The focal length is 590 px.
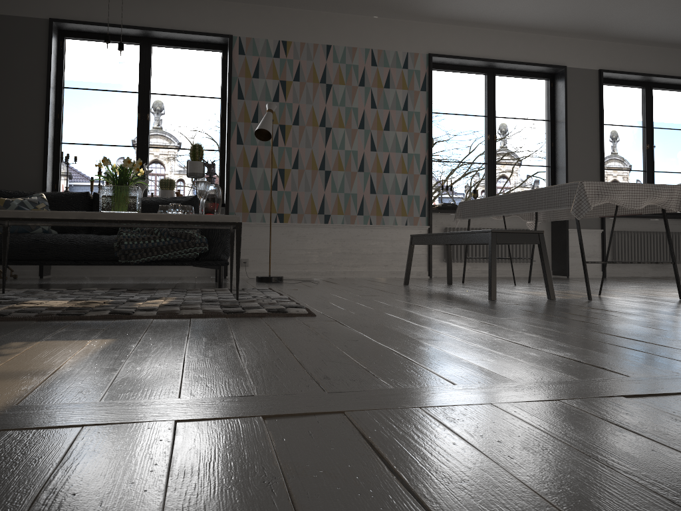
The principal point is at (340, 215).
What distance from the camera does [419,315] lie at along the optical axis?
2.86 meters

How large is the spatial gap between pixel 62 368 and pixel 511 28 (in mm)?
6782

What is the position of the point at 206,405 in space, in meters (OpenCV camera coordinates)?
(-0.27, 0.38, 1.18)

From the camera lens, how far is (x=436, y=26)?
6.97 metres

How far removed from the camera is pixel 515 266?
7.36 meters

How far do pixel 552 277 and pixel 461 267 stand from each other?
3.87 feet

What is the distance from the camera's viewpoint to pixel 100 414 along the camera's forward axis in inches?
43.7

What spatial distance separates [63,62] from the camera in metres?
6.17

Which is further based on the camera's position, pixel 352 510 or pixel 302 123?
pixel 302 123

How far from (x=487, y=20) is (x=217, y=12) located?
3.09 m

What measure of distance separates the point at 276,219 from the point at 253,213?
0.26 m

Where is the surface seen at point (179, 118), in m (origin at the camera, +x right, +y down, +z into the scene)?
(-9.93, -5.97, 36.39)

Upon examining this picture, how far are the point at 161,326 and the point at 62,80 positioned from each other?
476 cm

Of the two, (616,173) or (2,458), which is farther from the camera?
(616,173)

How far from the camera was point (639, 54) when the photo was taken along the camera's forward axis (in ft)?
25.0

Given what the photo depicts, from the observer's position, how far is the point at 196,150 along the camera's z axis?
6.21 meters

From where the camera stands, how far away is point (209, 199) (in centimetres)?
386

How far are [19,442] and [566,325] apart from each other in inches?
85.6

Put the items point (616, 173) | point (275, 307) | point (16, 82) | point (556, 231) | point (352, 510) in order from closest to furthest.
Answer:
point (352, 510) < point (275, 307) < point (16, 82) < point (556, 231) < point (616, 173)

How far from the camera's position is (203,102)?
36.8m

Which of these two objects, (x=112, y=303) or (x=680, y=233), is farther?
(x=680, y=233)

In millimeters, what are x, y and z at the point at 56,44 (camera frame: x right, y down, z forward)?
(-2954, -1774, 6129)

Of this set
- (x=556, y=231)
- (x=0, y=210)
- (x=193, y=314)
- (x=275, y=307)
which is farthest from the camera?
(x=556, y=231)
